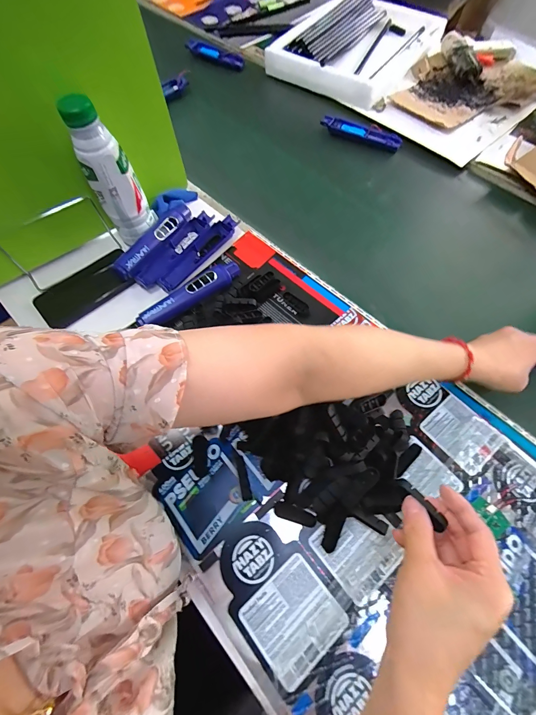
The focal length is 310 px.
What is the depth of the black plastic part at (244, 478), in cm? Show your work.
Edges: (236, 450), (246, 501)
Physical size ~ 6.2 cm
Size in pixels = sqrt((246 - 236)**2 + (501 - 450)**2) = 52 px
Depth = focal length * physical size / size in pixels = 310 * 6.2 / 52 = 37.0 cm
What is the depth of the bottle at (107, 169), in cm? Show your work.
Edges: (68, 94), (140, 237)
Physical size ~ 23.1 cm
Size in pixels = sqrt((140 - 68)**2 + (237 - 94)**2) = 160 px
Depth = focal length * physical size / size in pixels = 310 * 23.1 / 160 = 44.8 cm
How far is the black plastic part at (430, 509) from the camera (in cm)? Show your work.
Edges: (402, 478), (444, 530)
Physical size ~ 5.9 cm
Size in pixels = sqrt((444 - 402)**2 + (530 - 478)**2) = 67 px
Depth = focal length * physical size / size in pixels = 310 * 5.9 / 67 = 27.3 cm
